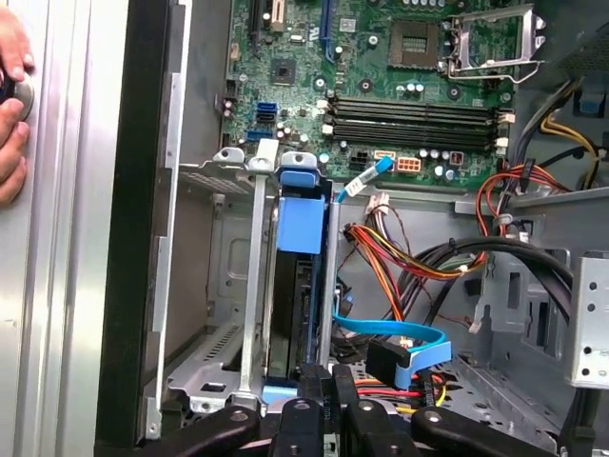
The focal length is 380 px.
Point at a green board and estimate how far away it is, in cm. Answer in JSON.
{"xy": [358, 19], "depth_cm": 32.3}
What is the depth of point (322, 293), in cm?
19.4
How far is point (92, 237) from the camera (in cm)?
34.8
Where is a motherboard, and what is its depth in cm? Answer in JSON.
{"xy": [343, 80], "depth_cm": 32.3}
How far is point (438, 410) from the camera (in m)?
0.11
